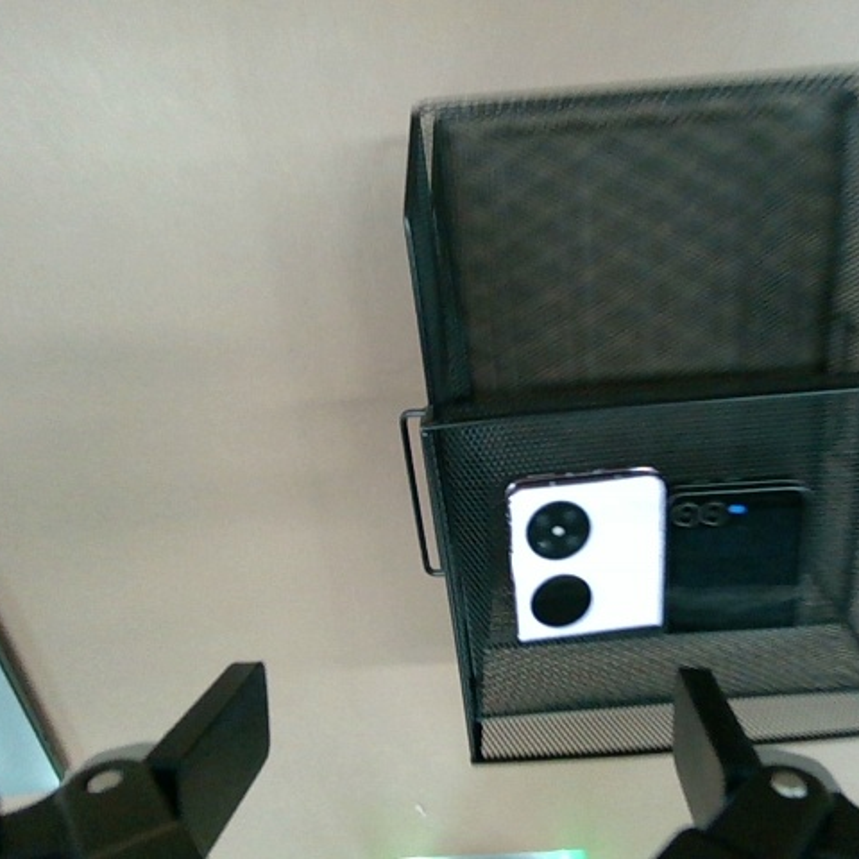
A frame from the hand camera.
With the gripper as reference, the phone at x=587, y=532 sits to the right.
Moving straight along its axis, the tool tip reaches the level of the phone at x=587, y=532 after 17.1 centimeters.
